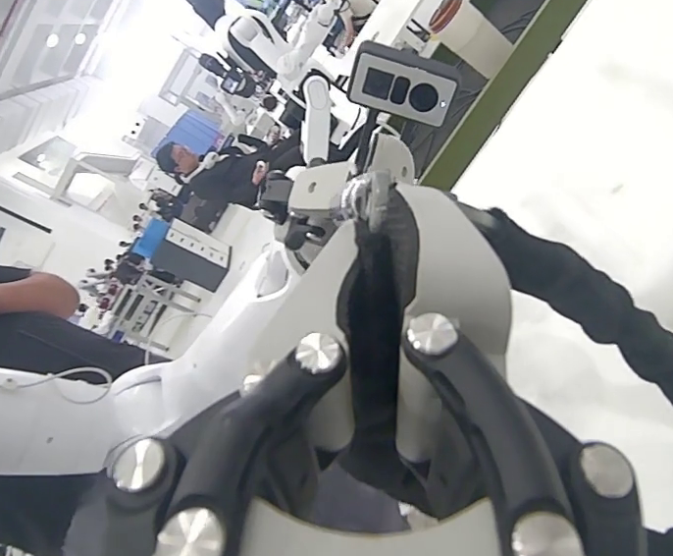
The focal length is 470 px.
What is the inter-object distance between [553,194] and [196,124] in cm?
443.6

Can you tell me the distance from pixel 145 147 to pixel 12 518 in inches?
220.14

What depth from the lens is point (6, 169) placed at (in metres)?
5.747

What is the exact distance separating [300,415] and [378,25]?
2.586 m

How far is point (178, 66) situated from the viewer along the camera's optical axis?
17.959 ft

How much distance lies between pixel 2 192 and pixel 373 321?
6.880m

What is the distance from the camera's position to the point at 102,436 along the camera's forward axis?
0.489m

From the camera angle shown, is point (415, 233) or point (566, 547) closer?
point (566, 547)

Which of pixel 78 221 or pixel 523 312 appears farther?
pixel 78 221

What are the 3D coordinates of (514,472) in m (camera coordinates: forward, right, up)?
(0.065, 0.025, -0.027)

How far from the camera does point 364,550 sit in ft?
0.201

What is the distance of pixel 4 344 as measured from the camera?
3.059 ft

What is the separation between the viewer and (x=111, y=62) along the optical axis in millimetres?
5802

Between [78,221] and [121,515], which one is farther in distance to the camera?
[78,221]

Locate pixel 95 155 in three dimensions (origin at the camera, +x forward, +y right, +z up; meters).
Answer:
(5.799, -2.920, 1.478)

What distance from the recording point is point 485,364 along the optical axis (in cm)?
8.0

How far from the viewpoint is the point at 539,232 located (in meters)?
0.461
